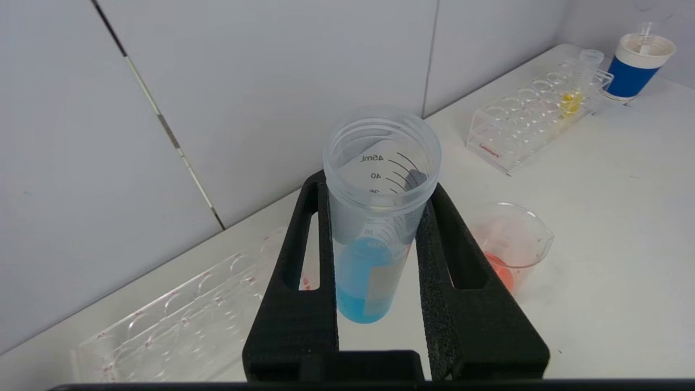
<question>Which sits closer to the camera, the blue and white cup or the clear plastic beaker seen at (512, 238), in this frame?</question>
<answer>the clear plastic beaker</answer>
